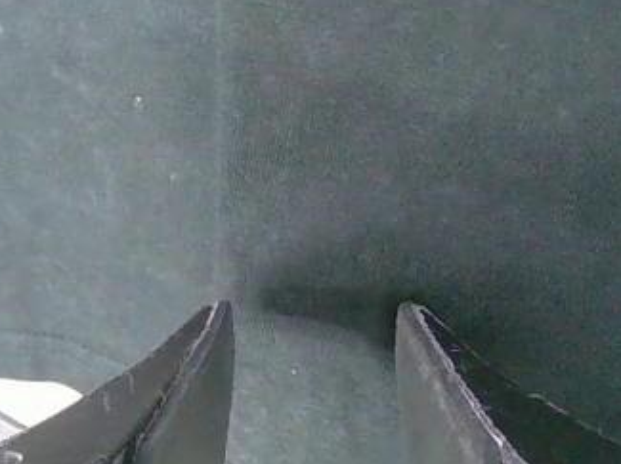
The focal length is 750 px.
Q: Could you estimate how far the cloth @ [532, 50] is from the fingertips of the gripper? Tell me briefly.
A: The distance separating the cloth @ [532, 50] from the fingertips is 2.6 in.
